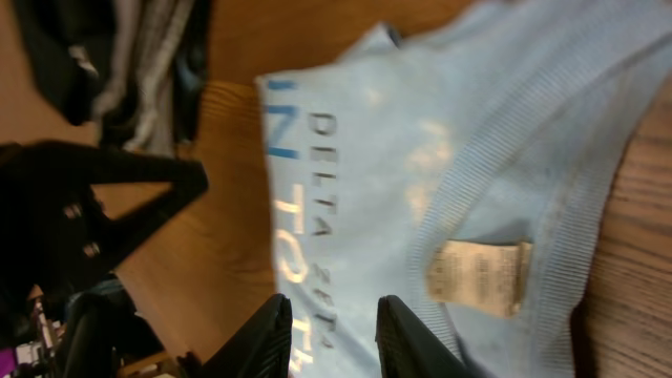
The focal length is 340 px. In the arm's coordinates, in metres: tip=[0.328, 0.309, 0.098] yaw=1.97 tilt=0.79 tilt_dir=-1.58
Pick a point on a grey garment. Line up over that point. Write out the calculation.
Grey garment: pixel (475, 124)
Where the gripper would land: (451, 249)
Gap right in the picture ≈ 0.005 m
Gap up in the picture ≈ 0.055 m
Picture right, in the arm's axes = (cos(yaw), sin(yaw)) = (cos(1.97), sin(1.97)) = (-0.389, 0.921)
Picture up, in the arm's axes = (-sin(yaw), cos(yaw)) = (-0.921, -0.389)
Move = gap right · picture right + gap up · picture up = 0.005 · (-0.389, 0.921) + 0.055 · (-0.921, -0.389) = (-0.053, -0.017) m
Target = tip + move = (0.328, 0.309) + (-0.053, -0.017) = (0.275, 0.292) m
Length of the move = √((-0.053)² + (-0.017)²) = 0.056 m
Lined up before the move (within 0.02 m)? 0.056 ≥ 0.02, so no
